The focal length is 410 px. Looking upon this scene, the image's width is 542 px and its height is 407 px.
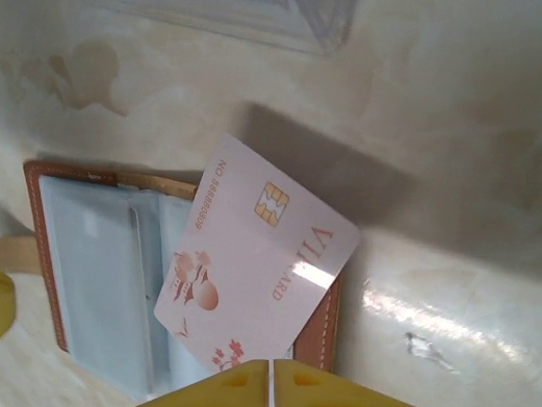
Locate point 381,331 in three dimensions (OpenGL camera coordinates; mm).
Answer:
(36, -42, -132)

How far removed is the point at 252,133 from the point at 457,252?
73mm

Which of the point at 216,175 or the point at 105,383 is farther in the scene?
the point at 105,383

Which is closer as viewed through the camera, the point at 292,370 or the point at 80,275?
the point at 292,370

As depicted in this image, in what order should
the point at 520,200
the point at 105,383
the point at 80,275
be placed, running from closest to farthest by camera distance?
the point at 520,200 < the point at 80,275 < the point at 105,383

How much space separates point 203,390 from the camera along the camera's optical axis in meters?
0.072

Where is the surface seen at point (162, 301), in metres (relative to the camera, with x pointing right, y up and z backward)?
(-0.042, -0.038, -0.158)

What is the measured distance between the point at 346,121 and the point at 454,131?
0.097 feet

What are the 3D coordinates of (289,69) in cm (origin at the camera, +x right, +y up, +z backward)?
(0.6, 4.0, -12.6)

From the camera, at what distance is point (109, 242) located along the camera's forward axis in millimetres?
162

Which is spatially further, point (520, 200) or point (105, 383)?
point (105, 383)

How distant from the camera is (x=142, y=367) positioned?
17.2 centimetres

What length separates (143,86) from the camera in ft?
0.503

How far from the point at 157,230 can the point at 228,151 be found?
0.155 ft

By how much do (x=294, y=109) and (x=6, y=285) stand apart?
10.6cm

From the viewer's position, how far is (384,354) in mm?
133

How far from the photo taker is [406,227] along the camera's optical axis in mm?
121

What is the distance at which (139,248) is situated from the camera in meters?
0.155

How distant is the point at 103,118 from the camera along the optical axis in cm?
16.7

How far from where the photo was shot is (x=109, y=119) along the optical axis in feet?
0.542

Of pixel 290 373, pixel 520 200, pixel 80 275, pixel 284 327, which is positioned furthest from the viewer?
pixel 80 275

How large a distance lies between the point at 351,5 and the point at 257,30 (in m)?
0.030

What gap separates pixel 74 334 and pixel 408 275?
6.34 inches
